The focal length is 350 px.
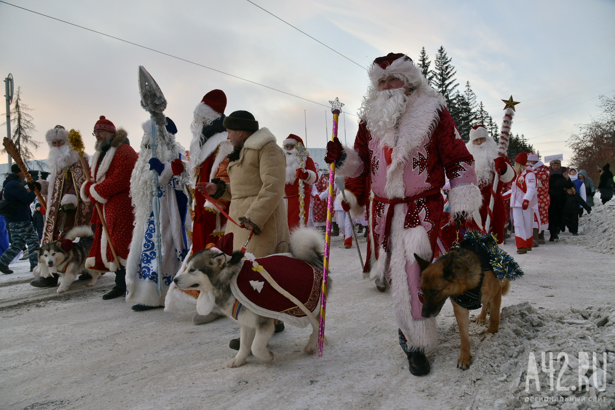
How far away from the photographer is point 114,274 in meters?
7.42

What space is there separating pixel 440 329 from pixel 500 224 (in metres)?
2.53

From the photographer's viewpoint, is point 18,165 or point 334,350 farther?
point 18,165

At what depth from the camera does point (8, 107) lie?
1462cm

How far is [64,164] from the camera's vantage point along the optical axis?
6.07 metres

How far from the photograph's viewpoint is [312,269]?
2.94m

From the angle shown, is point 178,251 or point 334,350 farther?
point 178,251

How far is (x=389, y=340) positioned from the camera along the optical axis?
10.3 feet

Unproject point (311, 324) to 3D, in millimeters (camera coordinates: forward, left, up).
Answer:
(2893, -35, -983)

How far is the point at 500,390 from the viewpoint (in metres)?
2.11

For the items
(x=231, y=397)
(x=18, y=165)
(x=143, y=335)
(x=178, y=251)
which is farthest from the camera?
(x=18, y=165)

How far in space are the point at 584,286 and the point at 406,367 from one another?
343 centimetres

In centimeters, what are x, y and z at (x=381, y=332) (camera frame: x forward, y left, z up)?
(335, -70, -121)

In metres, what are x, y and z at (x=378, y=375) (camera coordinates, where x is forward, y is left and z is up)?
(2.53, -0.51, -1.23)

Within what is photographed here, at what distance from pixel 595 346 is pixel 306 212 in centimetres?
596

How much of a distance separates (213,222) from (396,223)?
2.26 m

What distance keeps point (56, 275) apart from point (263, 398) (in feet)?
19.1

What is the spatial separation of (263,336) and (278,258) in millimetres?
603

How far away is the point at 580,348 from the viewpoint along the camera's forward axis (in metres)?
2.12

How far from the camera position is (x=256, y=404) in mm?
2236

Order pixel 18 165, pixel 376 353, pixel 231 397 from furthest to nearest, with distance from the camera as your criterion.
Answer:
pixel 18 165
pixel 376 353
pixel 231 397

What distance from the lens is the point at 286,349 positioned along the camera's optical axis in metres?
3.12

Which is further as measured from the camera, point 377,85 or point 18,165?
point 18,165
